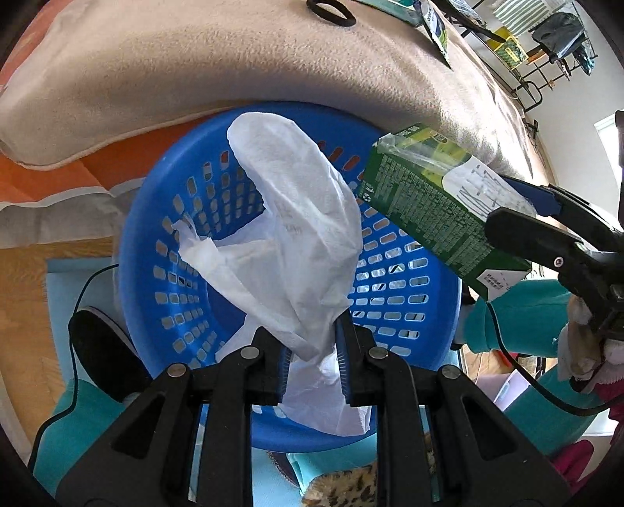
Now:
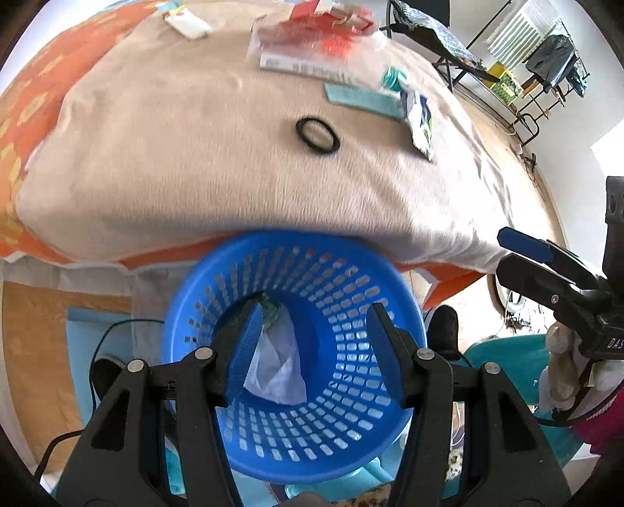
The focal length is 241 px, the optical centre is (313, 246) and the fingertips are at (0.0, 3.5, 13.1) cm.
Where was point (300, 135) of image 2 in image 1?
[312, 8]
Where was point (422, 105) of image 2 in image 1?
[436, 17]
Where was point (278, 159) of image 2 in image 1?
[288, 19]
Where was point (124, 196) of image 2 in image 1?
[104, 56]
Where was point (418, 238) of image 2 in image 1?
[446, 125]
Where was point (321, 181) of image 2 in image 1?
[338, 42]
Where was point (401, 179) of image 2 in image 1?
[422, 65]
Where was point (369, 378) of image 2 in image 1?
[387, 311]
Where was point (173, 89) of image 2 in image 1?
out of view
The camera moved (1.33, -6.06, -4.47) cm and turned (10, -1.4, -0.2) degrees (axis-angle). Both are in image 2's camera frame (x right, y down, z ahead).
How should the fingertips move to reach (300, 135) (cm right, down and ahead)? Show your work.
In image 1: (312, 8)
Lens distortion: too large to triangulate
Depth by eye ≈ 17.9 cm
Right of the camera ≈ -1.0 cm
Down from the camera ≈ -8.9 cm
Offset = (right, down, depth) - fingertips = (-1.0, -8.9, 17.9) - (0.0, 3.5, 13.1) = (-1.0, -12.4, 4.8) cm
Would the fingertips close on that exact spot? no
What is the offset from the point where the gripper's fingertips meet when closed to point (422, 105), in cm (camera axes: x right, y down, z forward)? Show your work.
In image 1: (436, 17)
Lens distortion: too large to triangulate
Depth by eye ≈ 22.1 cm
Right of the camera ≈ 12.5 cm
Down from the camera ≈ -16.2 cm
Offset = (right, down, depth) - fingertips = (12.5, -16.2, 22.1) - (0.0, 3.5, 13.1) = (12.5, -19.7, 9.0) cm
Would the fingertips close on that exact spot? no
